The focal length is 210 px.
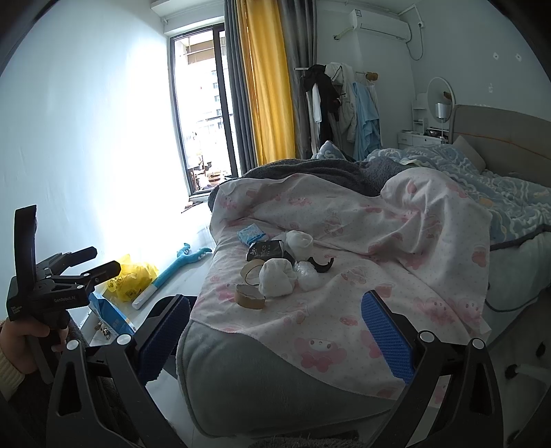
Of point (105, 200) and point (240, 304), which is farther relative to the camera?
point (105, 200)

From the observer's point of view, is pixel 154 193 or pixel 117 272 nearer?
pixel 117 272

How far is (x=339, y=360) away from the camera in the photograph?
234 mm

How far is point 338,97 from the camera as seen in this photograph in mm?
1727

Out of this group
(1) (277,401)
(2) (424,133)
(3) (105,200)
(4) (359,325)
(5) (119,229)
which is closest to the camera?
(1) (277,401)

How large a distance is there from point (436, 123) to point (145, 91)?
10.113 ft

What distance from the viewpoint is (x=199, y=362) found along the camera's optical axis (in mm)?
262

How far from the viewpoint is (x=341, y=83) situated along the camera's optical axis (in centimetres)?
169.1

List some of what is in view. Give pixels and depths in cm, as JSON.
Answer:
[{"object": "bed", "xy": [241, 379], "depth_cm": 23.5}]

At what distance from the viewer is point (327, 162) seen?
63.3cm

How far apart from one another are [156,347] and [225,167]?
3.526 meters

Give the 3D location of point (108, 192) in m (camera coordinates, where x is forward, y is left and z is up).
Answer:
(1.049, 1.086, 0.262)

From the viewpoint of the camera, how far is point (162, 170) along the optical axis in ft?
6.073

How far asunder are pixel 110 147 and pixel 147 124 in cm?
63.4

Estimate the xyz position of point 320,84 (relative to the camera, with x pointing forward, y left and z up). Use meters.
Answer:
(1.598, -0.426, 1.381)

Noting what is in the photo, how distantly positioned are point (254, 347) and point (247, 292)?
0.302ft

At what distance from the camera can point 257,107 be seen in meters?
1.901

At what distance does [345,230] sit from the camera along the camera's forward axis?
466mm
